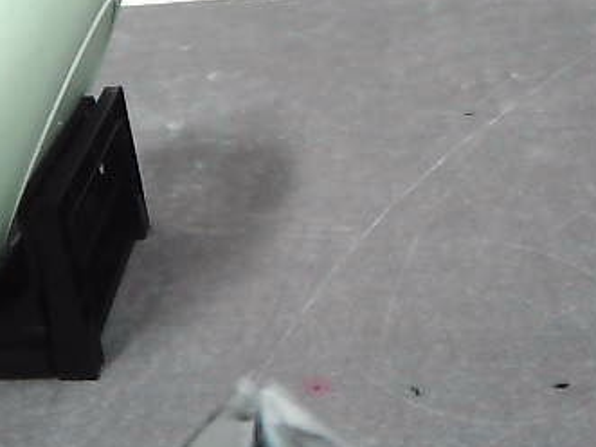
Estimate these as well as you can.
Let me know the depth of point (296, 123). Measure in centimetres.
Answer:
51.9 centimetres.
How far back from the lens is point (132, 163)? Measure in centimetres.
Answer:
39.8 centimetres.
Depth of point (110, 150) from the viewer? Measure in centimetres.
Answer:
36.1 centimetres.
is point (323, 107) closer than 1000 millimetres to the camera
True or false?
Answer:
True.
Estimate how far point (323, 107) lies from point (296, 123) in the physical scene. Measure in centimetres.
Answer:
2.7 centimetres.
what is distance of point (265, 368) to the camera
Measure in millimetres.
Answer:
323 millimetres.
